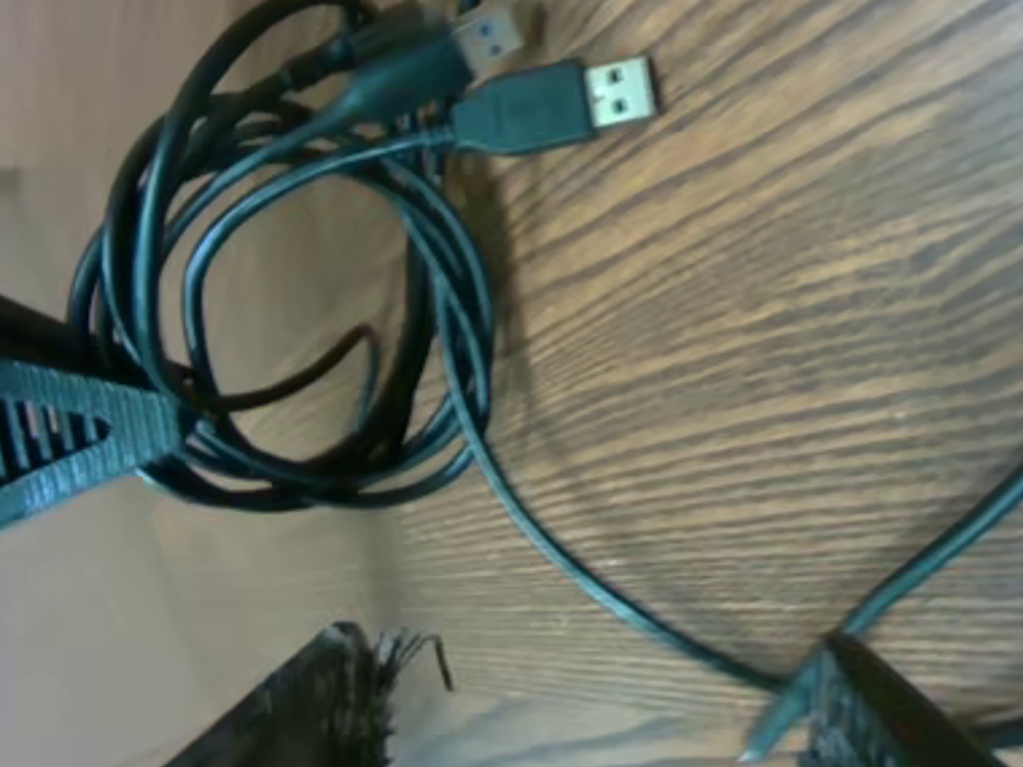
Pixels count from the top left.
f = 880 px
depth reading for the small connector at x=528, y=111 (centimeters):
19
